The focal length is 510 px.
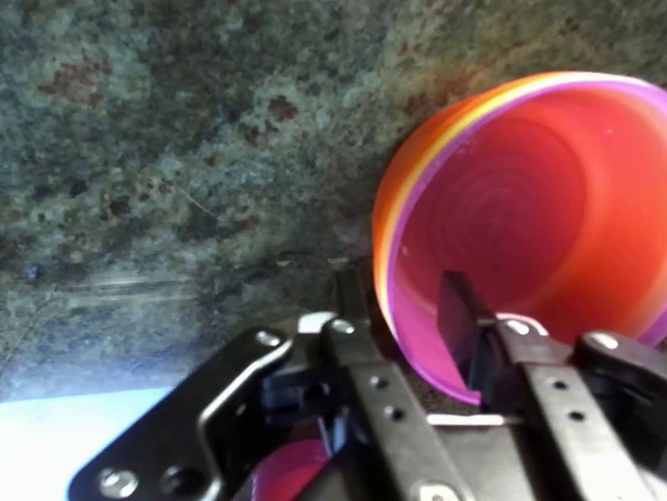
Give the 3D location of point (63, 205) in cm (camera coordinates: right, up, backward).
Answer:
(-10.6, 1.8, -19.5)

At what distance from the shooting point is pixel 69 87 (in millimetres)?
180

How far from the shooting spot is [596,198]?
0.214 meters

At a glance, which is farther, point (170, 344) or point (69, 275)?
point (170, 344)

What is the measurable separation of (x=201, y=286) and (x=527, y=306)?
14.6 centimetres

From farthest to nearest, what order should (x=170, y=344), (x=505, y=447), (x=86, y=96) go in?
(x=170, y=344) > (x=86, y=96) > (x=505, y=447)

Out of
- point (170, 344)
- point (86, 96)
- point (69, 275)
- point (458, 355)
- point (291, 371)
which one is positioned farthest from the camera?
point (170, 344)

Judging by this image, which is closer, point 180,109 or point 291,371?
point 291,371

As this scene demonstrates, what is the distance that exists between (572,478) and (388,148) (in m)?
0.158

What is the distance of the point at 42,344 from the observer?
0.706 feet

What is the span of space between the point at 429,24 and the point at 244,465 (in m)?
0.168

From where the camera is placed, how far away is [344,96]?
0.200 meters

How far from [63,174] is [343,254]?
11.8 centimetres

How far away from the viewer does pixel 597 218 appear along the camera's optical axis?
0.708 ft

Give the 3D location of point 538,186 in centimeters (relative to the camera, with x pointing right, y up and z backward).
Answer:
(8.6, 2.7, -21.9)

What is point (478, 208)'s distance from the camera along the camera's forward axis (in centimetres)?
22.3

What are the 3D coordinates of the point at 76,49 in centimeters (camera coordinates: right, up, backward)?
(-9.1, 7.1, -17.6)

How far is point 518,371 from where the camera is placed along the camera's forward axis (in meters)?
0.104

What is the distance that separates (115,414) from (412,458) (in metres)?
0.203

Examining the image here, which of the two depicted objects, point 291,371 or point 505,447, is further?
point 291,371

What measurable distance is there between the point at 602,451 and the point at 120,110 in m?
0.181

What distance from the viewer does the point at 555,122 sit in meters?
0.203

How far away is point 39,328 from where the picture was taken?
0.696ft
